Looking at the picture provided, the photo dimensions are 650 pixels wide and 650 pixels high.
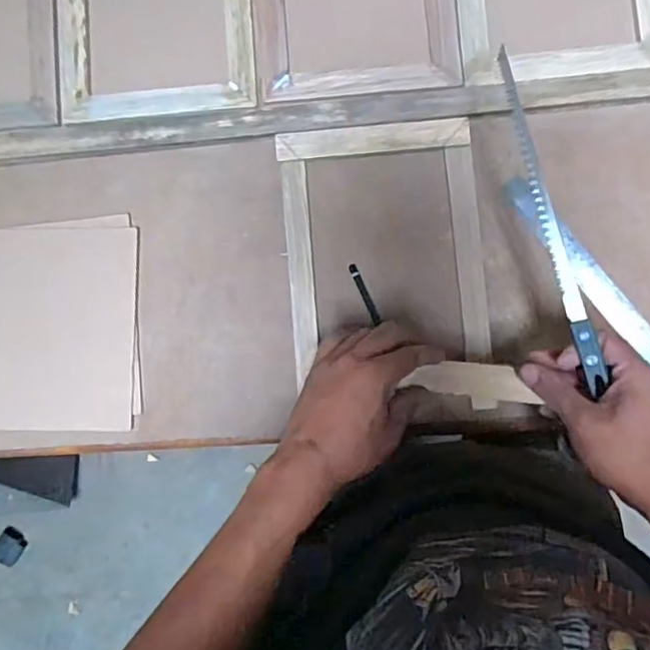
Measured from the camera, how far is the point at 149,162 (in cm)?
63.3

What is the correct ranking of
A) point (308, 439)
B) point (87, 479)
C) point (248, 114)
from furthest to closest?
point (87, 479) → point (248, 114) → point (308, 439)

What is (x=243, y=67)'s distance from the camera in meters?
0.627

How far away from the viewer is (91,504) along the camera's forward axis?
4.523 ft

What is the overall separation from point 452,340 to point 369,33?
0.335 meters

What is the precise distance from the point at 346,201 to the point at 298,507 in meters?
0.323

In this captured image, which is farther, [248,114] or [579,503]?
[248,114]

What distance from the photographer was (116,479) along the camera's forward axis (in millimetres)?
1388

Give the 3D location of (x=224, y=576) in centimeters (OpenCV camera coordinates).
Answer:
(-6.5, 16.4, 39.9)

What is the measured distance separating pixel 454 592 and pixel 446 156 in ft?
1.406

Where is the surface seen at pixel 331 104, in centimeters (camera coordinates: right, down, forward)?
(0.6, -22.7, 61.5)

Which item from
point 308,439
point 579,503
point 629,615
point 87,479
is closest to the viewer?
point 629,615

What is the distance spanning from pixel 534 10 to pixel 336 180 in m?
0.268

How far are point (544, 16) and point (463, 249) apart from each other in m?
0.254

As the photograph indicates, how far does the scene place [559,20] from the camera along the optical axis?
607 millimetres

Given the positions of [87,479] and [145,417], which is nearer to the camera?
[145,417]

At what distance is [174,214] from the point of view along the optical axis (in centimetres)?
63.8

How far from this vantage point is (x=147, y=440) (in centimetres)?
62.6

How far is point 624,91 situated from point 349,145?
28.2cm

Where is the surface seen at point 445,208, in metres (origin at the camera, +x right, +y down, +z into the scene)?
(0.124, -0.120, 0.615)

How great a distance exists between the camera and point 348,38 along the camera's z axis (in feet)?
2.081

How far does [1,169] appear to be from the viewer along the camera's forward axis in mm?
641

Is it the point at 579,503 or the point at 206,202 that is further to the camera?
the point at 206,202
